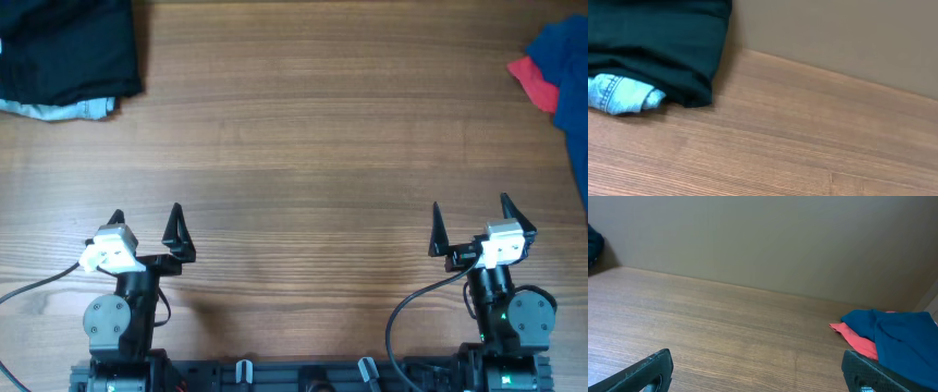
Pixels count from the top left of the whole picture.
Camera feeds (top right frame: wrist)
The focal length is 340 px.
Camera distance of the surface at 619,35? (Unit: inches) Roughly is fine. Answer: Around 17 in
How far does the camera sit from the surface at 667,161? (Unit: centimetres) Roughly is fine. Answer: Around 34 cm
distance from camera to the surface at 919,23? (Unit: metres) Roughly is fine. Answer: Around 0.54 m
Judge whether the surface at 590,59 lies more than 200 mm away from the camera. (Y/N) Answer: Y
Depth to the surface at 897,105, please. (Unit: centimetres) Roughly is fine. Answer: Around 56 cm
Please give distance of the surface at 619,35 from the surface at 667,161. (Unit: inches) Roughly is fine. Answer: Around 7 in
